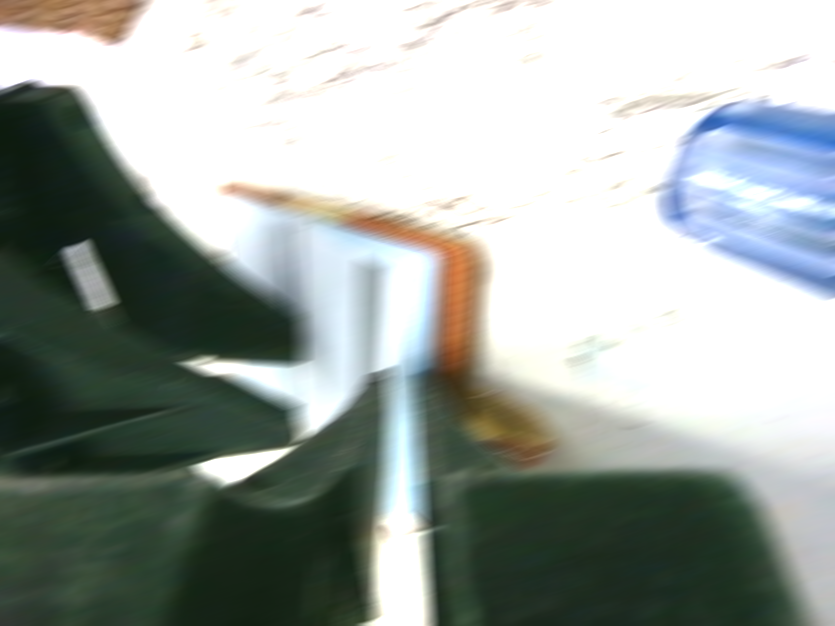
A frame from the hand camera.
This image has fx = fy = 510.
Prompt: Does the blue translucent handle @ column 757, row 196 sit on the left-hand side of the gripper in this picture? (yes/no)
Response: no

